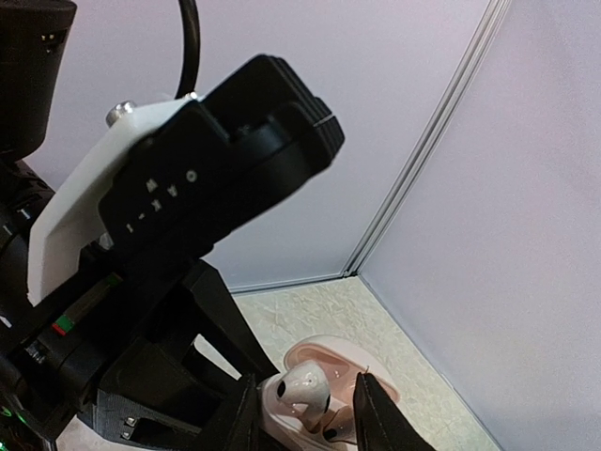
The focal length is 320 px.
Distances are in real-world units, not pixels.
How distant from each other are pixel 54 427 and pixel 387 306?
2.545 feet

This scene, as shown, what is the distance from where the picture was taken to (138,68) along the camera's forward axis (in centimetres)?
31.4

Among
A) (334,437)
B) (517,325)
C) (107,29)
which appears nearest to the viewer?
(334,437)

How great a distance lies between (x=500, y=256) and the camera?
0.551m

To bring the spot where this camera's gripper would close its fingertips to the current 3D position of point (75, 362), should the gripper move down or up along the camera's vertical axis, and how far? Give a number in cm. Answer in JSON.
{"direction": "up", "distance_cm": 1.7}

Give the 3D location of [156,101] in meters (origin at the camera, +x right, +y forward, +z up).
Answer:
(-0.182, 0.353, 0.153)

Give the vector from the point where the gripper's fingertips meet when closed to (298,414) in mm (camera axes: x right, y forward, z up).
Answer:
(-2, 1, -11)

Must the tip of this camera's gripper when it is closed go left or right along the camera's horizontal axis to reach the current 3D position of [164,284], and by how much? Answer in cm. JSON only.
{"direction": "left", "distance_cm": 4.6}

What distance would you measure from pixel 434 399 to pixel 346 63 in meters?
0.647

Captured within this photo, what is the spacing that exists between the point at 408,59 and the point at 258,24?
0.985 feet

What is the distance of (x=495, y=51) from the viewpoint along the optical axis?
20.94 inches

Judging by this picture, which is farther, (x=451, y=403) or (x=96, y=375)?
(x=451, y=403)

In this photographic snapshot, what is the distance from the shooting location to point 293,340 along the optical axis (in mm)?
559

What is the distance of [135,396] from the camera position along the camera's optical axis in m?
0.069

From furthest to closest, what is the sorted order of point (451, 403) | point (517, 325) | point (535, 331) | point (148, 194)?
point (451, 403) > point (517, 325) > point (535, 331) > point (148, 194)

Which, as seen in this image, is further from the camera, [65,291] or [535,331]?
[535,331]

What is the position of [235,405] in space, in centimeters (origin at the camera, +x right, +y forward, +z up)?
(-1.7, 7.3, -4.7)

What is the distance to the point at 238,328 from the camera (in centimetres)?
11.4

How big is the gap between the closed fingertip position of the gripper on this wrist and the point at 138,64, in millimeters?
378

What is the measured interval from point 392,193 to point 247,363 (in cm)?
68.2

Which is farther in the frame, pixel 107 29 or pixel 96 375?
pixel 107 29

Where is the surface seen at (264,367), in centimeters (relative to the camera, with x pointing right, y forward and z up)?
(-1.4, 11.3, -5.5)

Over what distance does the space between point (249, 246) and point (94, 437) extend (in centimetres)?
42.8

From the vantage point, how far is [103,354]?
68 millimetres

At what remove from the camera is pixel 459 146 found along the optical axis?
622 millimetres

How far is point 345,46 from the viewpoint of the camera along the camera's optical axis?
0.436 metres

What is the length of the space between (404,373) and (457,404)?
15.1cm
